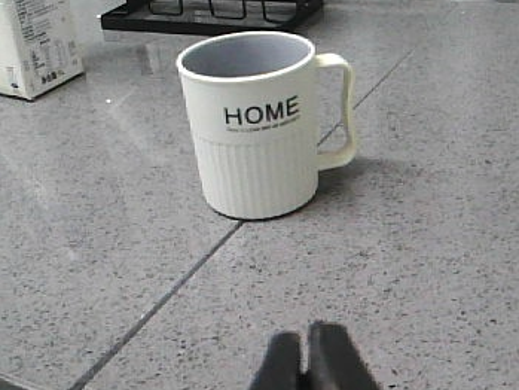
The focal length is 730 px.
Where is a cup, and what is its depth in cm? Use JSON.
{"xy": [250, 82], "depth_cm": 40.3}
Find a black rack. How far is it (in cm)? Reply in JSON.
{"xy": [210, 9], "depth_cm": 78.3}
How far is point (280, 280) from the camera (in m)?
0.402
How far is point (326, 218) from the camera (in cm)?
45.3
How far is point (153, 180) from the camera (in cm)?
51.4
